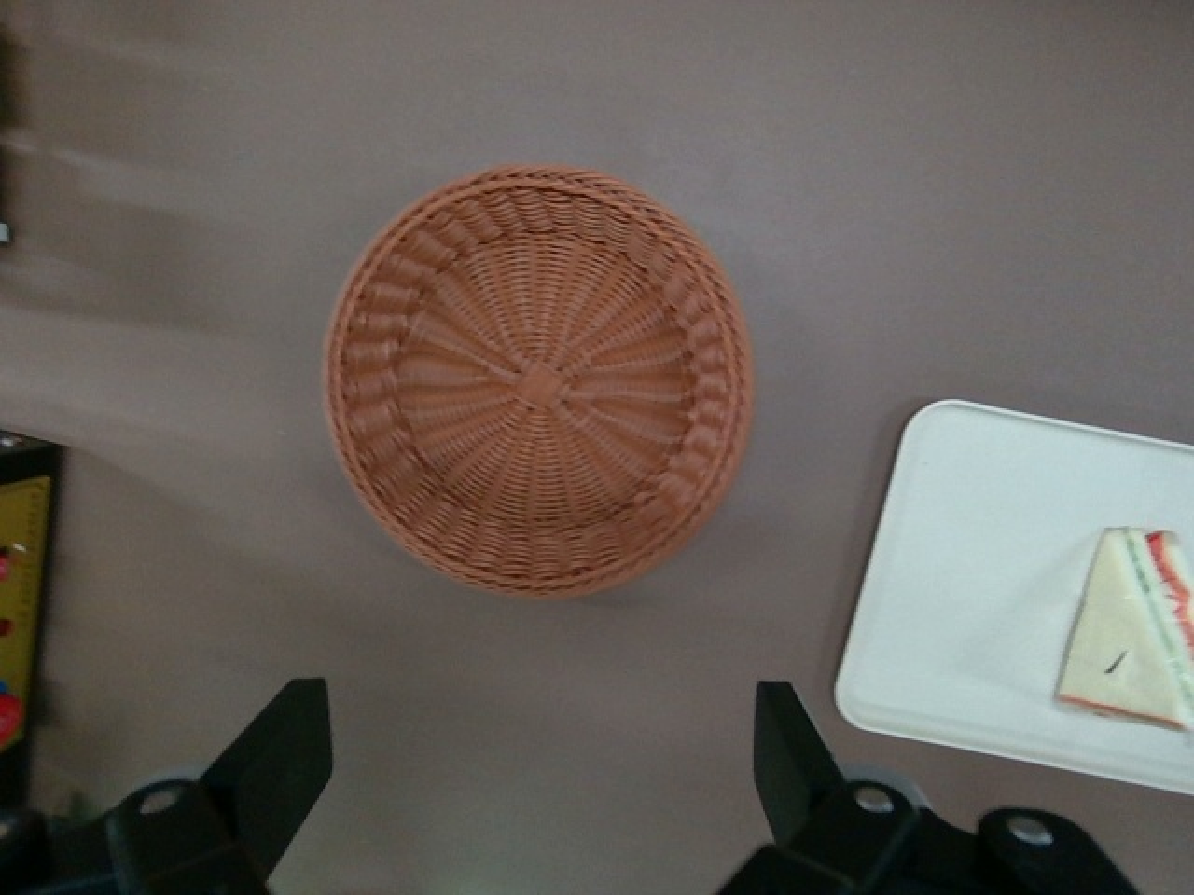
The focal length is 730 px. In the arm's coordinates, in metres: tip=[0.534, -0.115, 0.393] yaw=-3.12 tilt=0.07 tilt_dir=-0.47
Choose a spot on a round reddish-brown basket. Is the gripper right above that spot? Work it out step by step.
Round reddish-brown basket: pixel (541, 386)
Spot straight below the gripper: (612, 459)
Offset right in the picture ≈ -0.051 m
Offset up in the picture ≈ 0.054 m
Picture right, in the arm's axes = (cos(yaw), sin(yaw)) = (cos(-3.12), sin(-3.12)) = (-1.000, -0.022)
Picture up, in the arm's axes = (-sin(yaw), cos(yaw)) = (0.022, -1.000)
Move = offset right · picture right + offset up · picture up = -0.051 · (-1.000, -0.022) + 0.054 · (0.022, -1.000) = (0.052, -0.053) m
Goal = tip + move = (0.534, -0.115) + (0.052, -0.053) = (0.586, -0.168) m
Distance to move = √(0.052² + (-0.053)²) = 0.074 m
Lined up (within 0.02 m)? 0.074 ≥ 0.02, so no
